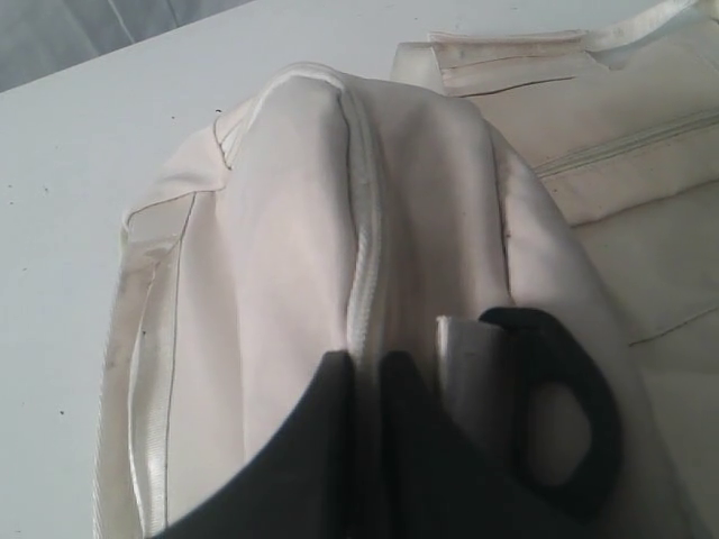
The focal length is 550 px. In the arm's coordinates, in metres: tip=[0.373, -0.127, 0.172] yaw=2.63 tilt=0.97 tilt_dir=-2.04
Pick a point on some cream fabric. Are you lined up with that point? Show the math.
Cream fabric: at (615, 128)
Where the gripper would land if lowered vertically: (384, 512)
Offset right in the image ≈ 0.136 m
Offset up in the image ≈ 0.192 m
Image right, in the arm's axes = (cos(yaw), sin(yaw)) = (cos(2.63), sin(2.63)) = (-0.872, 0.490)
Image up, in the arm's axes = (-sin(yaw), cos(yaw)) = (-0.490, -0.872)
Move = offset right × image right + offset up × image up = 0.136 × (-0.872, 0.490) + 0.192 × (-0.490, -0.872) = (-0.213, -0.101) m
Goal = tip + move = (0.373, -0.127) + (-0.213, -0.101) = (0.160, -0.228) m
Length of the move = √((-0.213)² + (-0.101)²) = 0.236 m
Lined up (within 0.02 m)? 0.236 ≥ 0.02, so no
